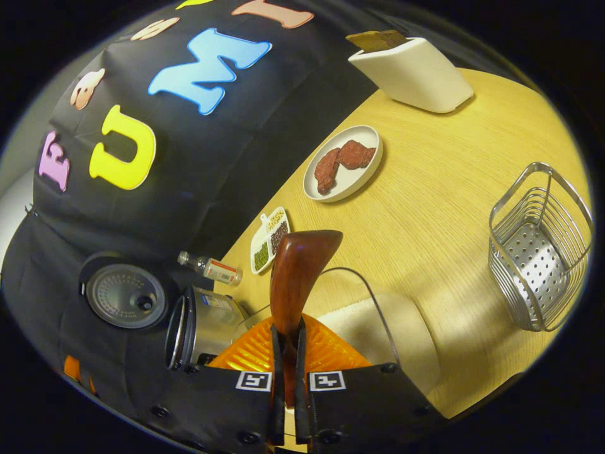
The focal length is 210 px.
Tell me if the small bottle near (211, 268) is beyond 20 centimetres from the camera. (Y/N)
Y
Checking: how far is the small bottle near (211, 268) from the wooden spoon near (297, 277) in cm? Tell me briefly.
Estimated: 49.0 centimetres.
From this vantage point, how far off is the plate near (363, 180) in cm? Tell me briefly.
Roughly 32.5 centimetres.
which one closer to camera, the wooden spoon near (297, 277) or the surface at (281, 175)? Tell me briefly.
The wooden spoon near (297, 277) is nearer.
